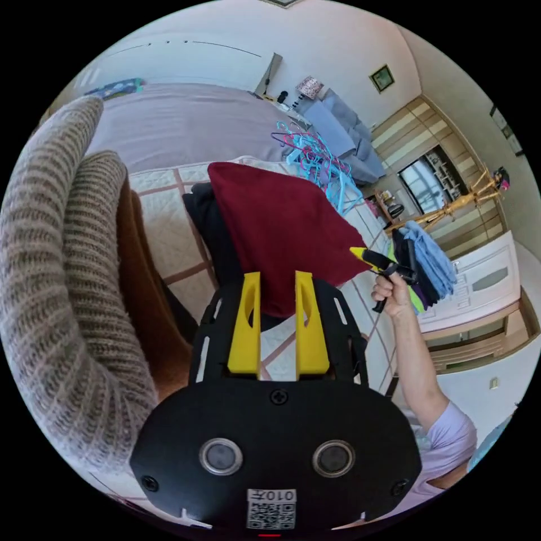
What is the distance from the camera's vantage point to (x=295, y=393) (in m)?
0.05

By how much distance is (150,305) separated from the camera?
0.09m

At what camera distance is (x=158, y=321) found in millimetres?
88

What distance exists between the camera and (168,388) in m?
0.09

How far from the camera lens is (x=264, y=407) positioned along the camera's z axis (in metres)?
0.04
